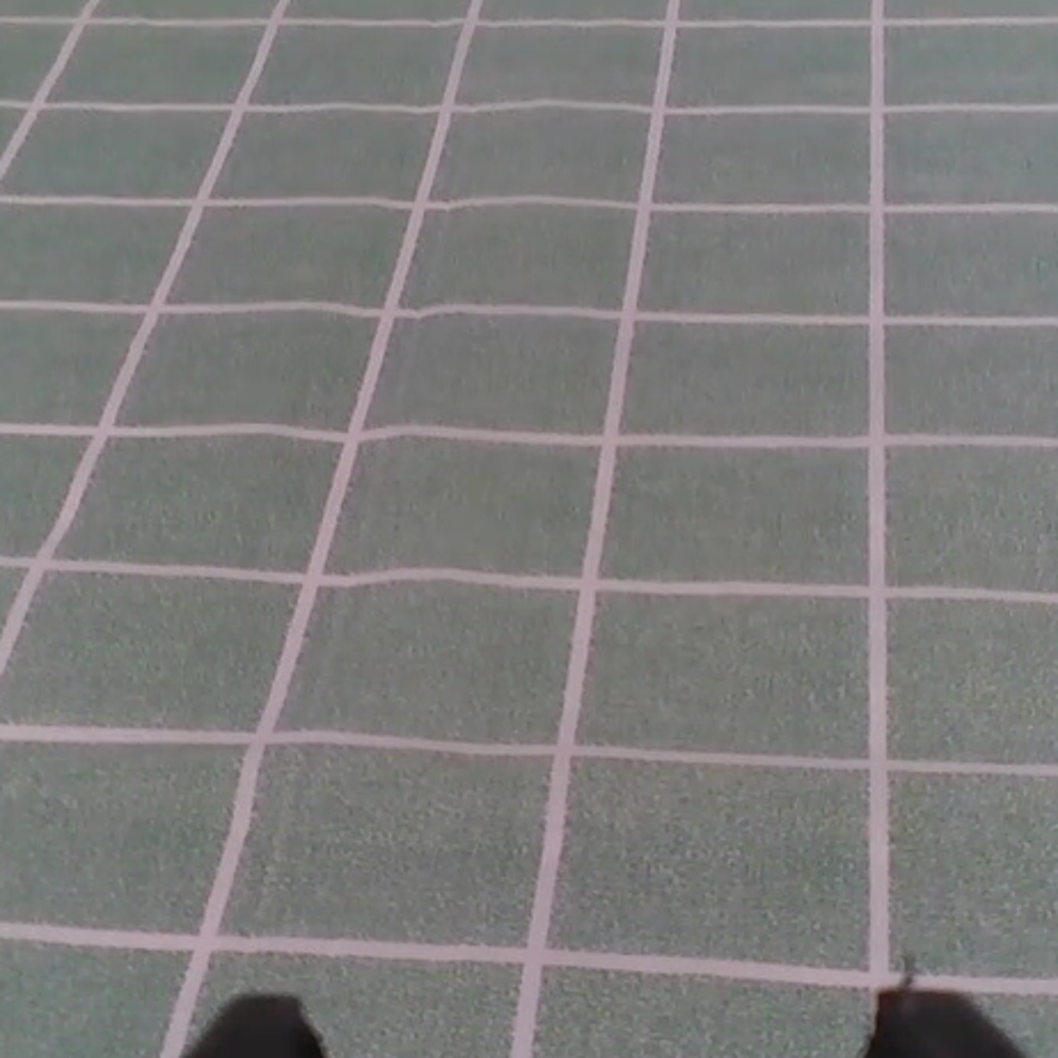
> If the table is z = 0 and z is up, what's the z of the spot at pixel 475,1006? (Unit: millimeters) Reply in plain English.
Relative to the table, the height of the spot at pixel 475,1006 is 0 millimeters.
